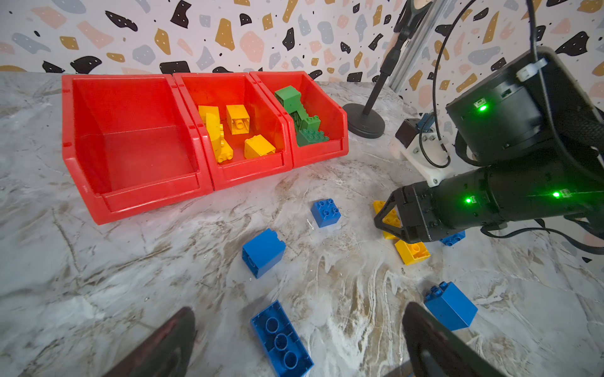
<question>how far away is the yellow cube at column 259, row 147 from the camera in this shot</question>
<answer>33.0 centimetres.</answer>
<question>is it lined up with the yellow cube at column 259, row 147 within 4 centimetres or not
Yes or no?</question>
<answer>No.</answer>
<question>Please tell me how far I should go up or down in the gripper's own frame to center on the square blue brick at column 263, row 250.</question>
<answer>Down 6.8 centimetres.</answer>
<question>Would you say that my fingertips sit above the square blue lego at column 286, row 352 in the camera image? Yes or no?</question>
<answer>Yes.</answer>
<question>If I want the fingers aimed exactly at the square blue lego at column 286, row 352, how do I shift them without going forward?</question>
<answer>Left 0.9 centimetres, then down 12.0 centimetres.</answer>
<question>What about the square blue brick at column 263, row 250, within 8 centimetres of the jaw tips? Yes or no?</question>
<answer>No.</answer>
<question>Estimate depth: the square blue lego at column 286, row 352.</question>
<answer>19.7 centimetres.</answer>
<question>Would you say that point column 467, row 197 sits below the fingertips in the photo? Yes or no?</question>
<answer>No.</answer>
